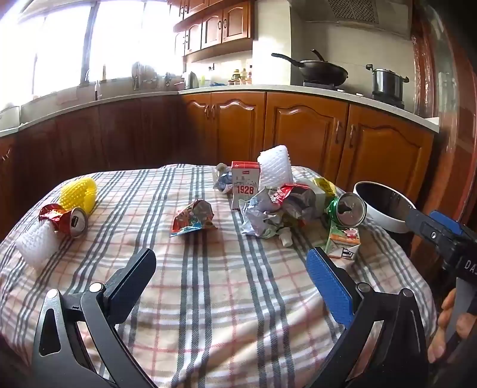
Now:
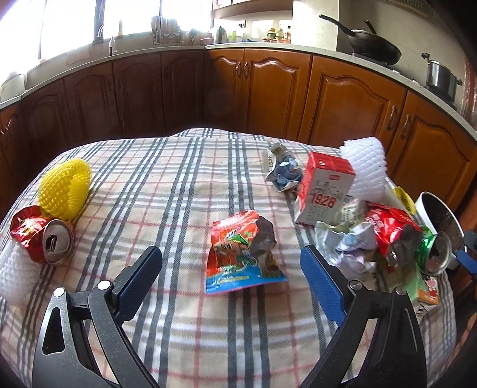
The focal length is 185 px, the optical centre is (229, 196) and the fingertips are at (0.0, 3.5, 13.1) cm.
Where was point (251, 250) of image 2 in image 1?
[194, 212]
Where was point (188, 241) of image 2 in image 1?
[162, 220]
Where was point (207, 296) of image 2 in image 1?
[171, 244]
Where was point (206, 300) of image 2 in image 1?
[171, 246]
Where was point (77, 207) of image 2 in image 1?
[89, 209]
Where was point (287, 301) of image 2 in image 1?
[221, 246]
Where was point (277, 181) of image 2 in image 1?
[220, 187]
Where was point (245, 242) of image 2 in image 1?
[190, 208]
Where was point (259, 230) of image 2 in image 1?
[198, 202]
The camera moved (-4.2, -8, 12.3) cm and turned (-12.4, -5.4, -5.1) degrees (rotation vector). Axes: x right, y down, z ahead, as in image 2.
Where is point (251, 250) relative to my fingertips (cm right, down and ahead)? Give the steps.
Match in image 1: (194, 212)
Lens distortion: small
Corrected for the turn = (194, 212) rotated by (12.4, 5.4, 5.1) degrees = (212, 169)
Shift in y = 169 - 250 = -81 px
Pixels from centre = 169 - 196 = -27 px
Depth = (focal length * move down - pixels from centre * move ahead) / shift = (185 * (-8) - (-27) * 12.3) / (-81) = (-1480 - (-332.1)) / (-81) = -1147.9 / (-81) = 14.2 cm
Right of the camera: about 1.8 cm
Down from the camera: about 4.3 cm
Offset = (right, down, depth) - fingertips = (1.8, 4.3, 14.2) - (0.0, 3.5, 13.1) = (1.8, 0.8, 1.1) cm
Between the fingers? maybe
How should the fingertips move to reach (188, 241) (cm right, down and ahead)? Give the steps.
Match in image 1: (162, 220)
Lens distortion: small
Corrected for the turn = (162, 220) rotated by (12.4, 5.4, 5.1) degrees = (181, 175)
Shift in y = 175 - 241 = -66 px
Pixels from centre = 175 - 196 = -21 px
Depth = (focal length * move down - pixels from centre * move ahead) / shift = (185 * (-8) - (-21) * 12.3) / (-66) = (-1480 - (-258.3)) / (-66) = -1221.7 / (-66) = 18.5 cm
Right of the camera: about -4.3 cm
Down from the camera: about 4.7 cm
Offset = (right, down, depth) - fingertips = (-4.3, 4.7, 18.5) - (0.0, 3.5, 13.1) = (-4.3, 1.2, 5.4) cm
Between the fingers? no
